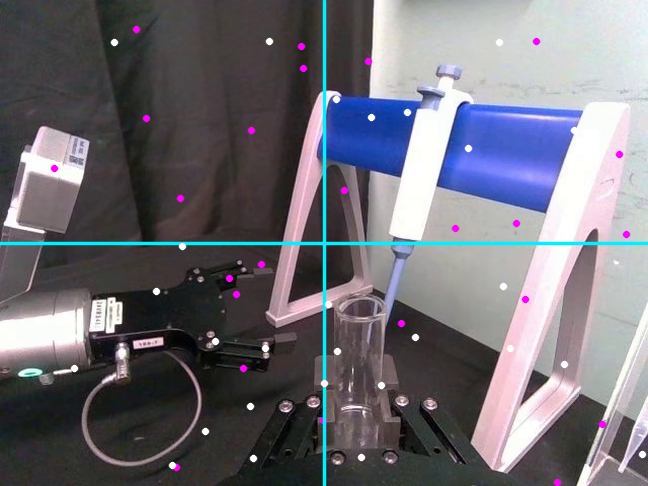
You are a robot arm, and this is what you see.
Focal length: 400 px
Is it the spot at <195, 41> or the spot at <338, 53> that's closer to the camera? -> The spot at <195, 41>
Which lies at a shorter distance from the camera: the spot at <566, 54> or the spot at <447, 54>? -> The spot at <566, 54>
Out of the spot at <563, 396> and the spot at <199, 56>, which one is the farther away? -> The spot at <199, 56>
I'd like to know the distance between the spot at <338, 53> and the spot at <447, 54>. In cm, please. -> 20.2 centimeters
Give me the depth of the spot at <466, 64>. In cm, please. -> 69.9 centimeters
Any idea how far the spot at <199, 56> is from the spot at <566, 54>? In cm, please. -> 57.1 centimeters
